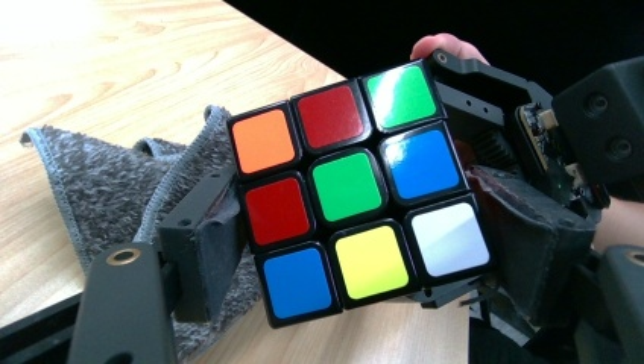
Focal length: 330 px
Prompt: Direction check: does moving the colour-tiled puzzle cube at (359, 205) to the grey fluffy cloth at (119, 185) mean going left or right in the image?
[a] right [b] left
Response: b

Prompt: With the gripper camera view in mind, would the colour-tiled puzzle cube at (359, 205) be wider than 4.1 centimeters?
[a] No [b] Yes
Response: b

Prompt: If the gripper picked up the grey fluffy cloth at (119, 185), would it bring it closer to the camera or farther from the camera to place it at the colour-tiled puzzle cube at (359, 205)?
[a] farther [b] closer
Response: b

